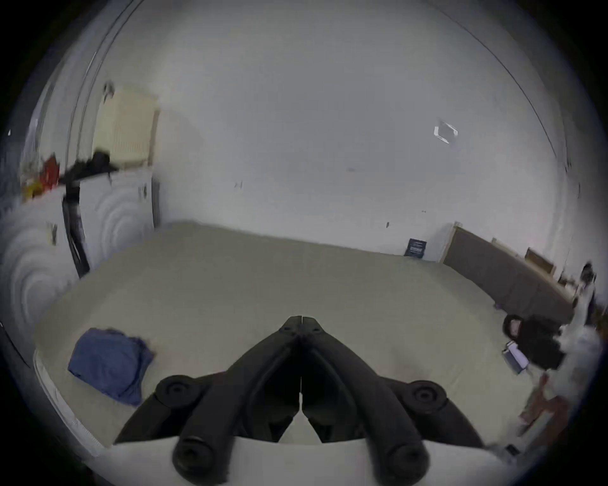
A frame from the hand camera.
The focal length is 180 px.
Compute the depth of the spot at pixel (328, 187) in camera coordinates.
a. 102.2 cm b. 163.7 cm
a
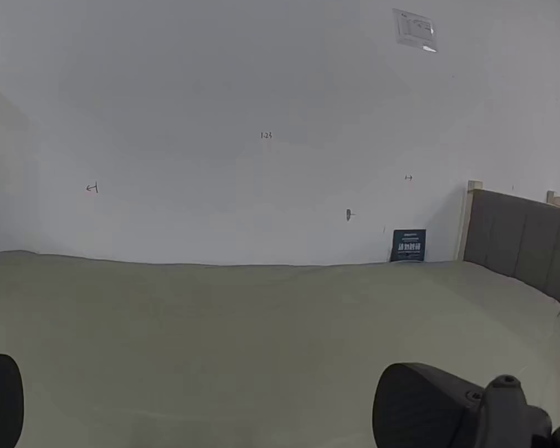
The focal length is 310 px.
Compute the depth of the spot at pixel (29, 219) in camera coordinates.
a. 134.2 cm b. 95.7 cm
b
